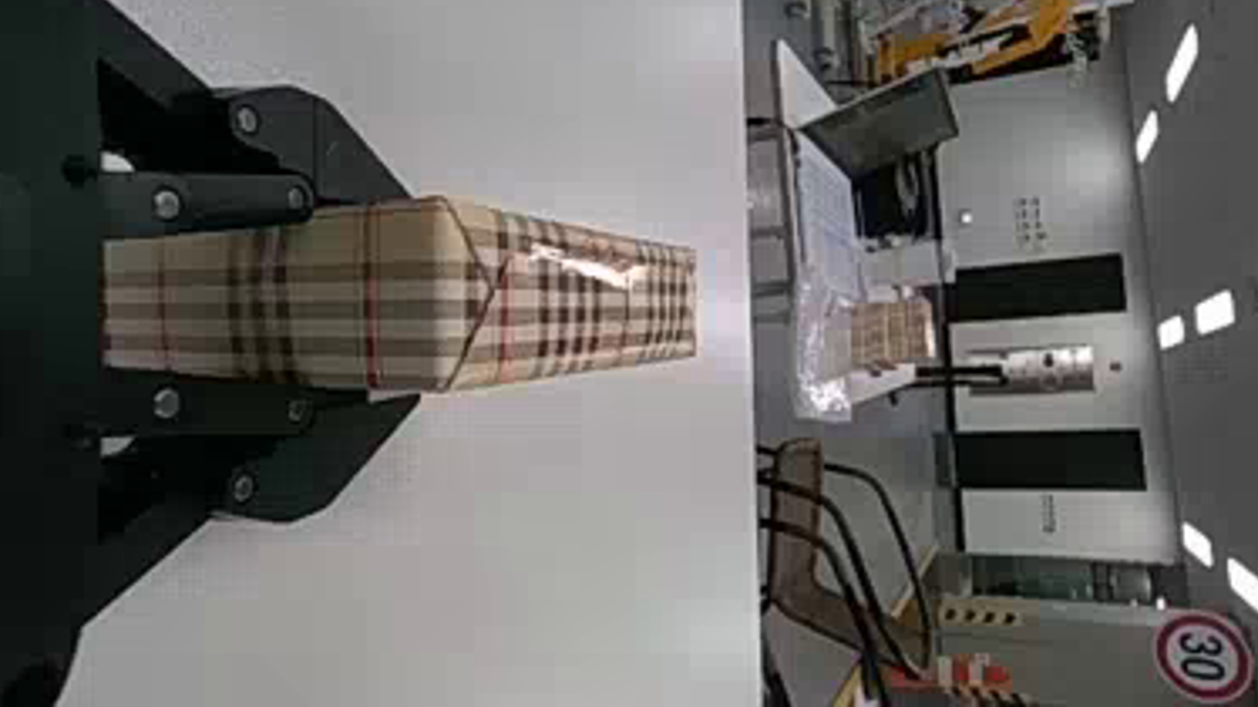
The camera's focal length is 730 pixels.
The beige plaid box at (x=893, y=328) doesn't move. Which way, right or left, does the round sign need to travel in the image to reach it?
(A) right
(B) left
(B) left
Looking at the gripper camera image, is the beige plaid box at (x=893, y=328) wider than 0.29 m?
(A) No
(B) Yes
(A) No
Destination is the round sign. Moving the beige plaid box at (x=893, y=328) there: closer to the camera or farther from the camera?
(A) farther
(B) closer
(A) farther
When the round sign is moved to the beige plaid box at (x=893, y=328), is the motion up or down in the image?
(A) up
(B) down
(A) up
